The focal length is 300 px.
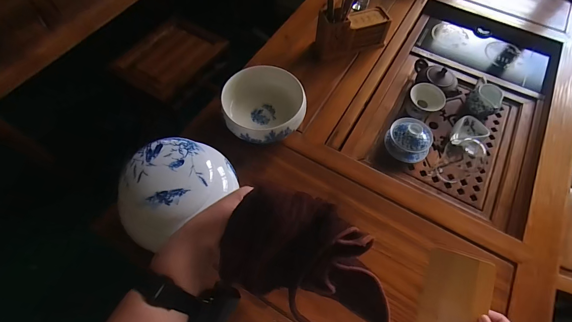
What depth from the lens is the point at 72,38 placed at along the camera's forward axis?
47.92 inches

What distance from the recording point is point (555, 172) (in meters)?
0.660

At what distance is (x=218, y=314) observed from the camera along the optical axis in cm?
35.4

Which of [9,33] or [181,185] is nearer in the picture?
[181,185]

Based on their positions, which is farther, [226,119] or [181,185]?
[226,119]

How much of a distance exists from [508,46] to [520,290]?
0.731m

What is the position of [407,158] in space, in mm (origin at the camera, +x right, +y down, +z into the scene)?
(287, -5, 712)

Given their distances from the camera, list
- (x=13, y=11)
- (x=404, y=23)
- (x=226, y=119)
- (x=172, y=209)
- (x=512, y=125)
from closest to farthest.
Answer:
(x=172, y=209) < (x=226, y=119) < (x=512, y=125) < (x=404, y=23) < (x=13, y=11)

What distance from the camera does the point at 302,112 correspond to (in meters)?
0.657

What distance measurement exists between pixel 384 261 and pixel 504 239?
244mm

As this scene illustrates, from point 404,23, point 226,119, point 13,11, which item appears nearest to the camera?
point 226,119

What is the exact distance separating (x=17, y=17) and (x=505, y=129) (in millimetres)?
1545

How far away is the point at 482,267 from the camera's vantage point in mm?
373

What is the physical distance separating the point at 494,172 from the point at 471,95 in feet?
0.689

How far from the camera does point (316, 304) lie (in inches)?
20.94

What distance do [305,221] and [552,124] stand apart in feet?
2.494

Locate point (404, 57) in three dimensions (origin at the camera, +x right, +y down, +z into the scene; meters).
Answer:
(0.344, -0.303, 0.876)

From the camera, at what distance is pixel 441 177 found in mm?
700

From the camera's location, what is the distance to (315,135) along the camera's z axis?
71.5 centimetres

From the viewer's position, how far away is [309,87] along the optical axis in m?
0.773

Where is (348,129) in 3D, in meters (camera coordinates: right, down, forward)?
(0.150, -0.076, 0.725)

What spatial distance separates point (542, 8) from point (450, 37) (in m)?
0.338

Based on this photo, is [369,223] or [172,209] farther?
[369,223]
